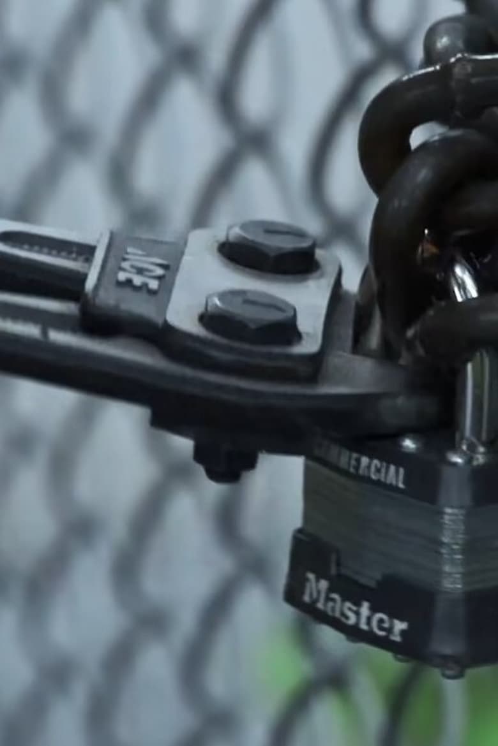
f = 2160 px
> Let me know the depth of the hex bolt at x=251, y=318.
~41 cm
